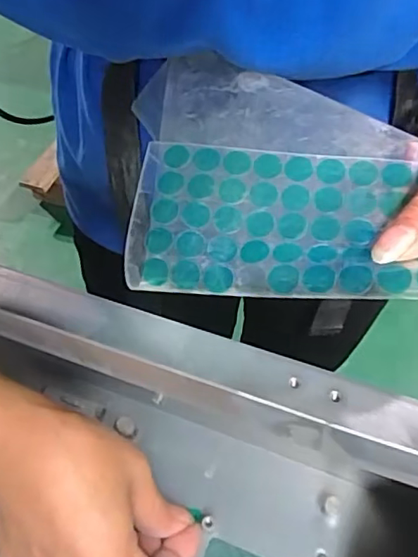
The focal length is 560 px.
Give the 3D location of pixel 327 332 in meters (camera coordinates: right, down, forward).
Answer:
(0.105, 0.047, 0.496)

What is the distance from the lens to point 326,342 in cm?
50.2

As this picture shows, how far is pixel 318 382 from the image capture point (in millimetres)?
225

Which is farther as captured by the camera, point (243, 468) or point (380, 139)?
point (243, 468)

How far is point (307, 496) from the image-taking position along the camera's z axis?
30.4 centimetres

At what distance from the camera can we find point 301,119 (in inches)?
9.38

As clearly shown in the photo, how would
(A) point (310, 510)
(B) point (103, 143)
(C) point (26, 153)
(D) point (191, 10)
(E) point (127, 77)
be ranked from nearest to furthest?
(D) point (191, 10) < (A) point (310, 510) < (E) point (127, 77) < (B) point (103, 143) < (C) point (26, 153)

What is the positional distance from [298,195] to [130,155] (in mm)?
181

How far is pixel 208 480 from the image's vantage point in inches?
12.35

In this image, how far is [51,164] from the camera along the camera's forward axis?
142.6 centimetres

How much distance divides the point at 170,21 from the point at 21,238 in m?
1.28

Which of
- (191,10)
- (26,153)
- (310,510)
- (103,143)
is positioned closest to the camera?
(191,10)

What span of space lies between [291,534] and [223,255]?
163 mm

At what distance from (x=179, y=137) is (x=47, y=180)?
1.24 meters

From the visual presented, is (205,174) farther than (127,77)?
No

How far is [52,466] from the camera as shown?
239mm

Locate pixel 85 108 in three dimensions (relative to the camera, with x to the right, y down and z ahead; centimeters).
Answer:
(-8.6, -11.8, 38.2)

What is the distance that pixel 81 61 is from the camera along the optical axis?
14.55 inches

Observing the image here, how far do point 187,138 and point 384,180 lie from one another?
0.09 meters

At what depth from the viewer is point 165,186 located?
0.759 feet

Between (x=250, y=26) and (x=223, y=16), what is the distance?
0.042 feet

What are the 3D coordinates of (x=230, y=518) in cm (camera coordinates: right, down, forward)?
(1.1, 12.5, 30.3)

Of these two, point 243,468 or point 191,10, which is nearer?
point 191,10
